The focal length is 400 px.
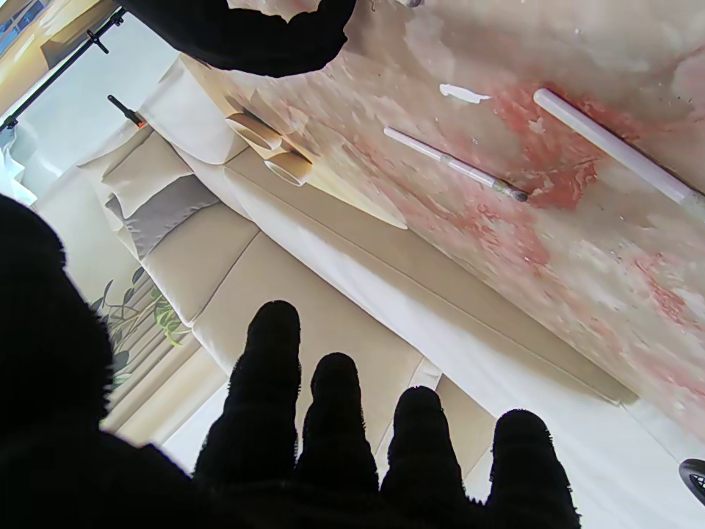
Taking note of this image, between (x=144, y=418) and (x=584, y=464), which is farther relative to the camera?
(x=144, y=418)

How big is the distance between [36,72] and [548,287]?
2.113 m

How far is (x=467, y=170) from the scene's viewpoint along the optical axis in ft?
1.087

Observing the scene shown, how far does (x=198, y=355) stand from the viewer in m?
0.652

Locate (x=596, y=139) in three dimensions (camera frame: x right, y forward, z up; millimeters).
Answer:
(117, 205, 61)

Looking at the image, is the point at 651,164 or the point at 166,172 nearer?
the point at 651,164

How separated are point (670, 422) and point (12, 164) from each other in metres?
3.296

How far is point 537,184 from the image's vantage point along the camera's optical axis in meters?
0.287

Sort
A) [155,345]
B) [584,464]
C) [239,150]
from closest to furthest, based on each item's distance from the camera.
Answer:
[584,464] → [155,345] → [239,150]

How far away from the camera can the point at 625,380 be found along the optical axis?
0.459 m

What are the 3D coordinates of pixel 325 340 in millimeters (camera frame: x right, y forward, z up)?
(-41, 603, -114)

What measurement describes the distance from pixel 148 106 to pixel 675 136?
46.29 inches

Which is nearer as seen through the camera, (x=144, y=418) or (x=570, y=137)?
(x=570, y=137)

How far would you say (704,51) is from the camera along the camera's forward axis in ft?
0.485

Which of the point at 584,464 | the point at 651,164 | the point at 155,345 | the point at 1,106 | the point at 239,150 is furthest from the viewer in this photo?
the point at 1,106

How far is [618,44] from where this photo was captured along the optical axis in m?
0.168

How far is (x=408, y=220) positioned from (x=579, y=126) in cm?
39.7

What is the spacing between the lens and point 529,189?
0.982 ft

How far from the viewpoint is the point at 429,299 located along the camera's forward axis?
58.3 centimetres

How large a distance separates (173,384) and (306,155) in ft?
1.562

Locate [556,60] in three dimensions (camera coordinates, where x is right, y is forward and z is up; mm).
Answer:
(94, 196, 95)

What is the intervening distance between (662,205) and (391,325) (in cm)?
39.3

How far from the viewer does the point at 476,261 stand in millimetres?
519
